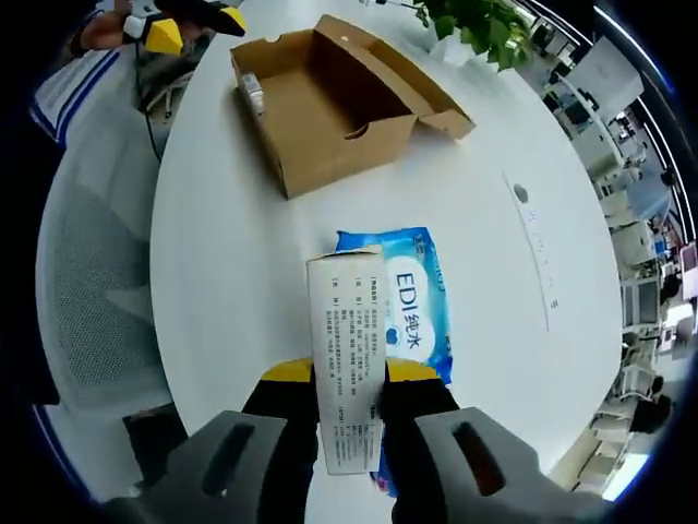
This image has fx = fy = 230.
(1) What's the range from the camera to the spot at pixel (207,206)? (Unit: centimeters)
Solution: Roughly 24.5 cm from the viewpoint.
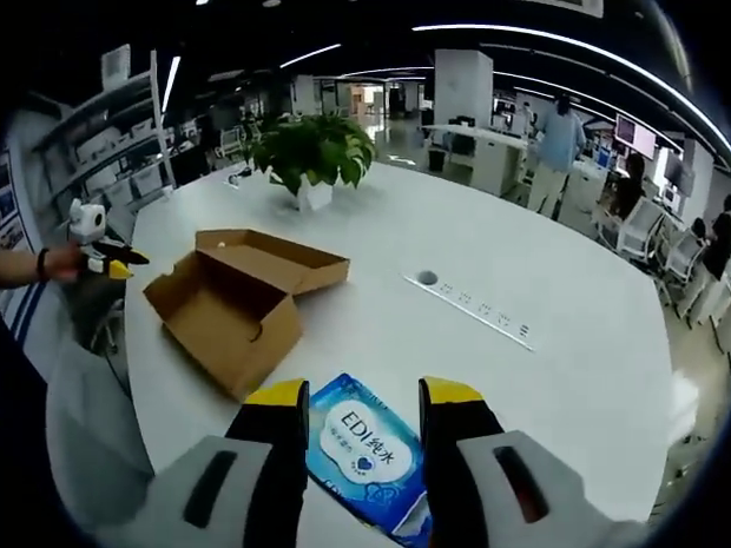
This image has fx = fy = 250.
(2) What's the range from the camera to the spot at pixel (349,159)? (Unit: centimeters)
Solution: Roughly 61.5 cm from the viewpoint.
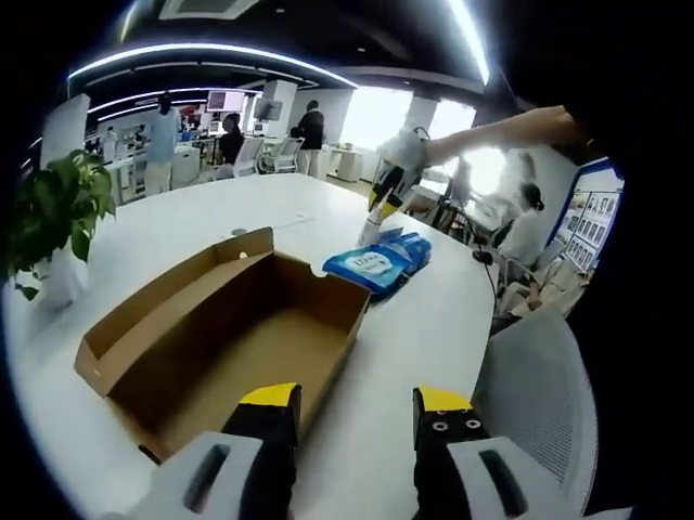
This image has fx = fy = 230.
(3) What's the range from the camera to the spot at pixel (381,420)? (Unit: centimeters)
Solution: Roughly 23.8 cm from the viewpoint.
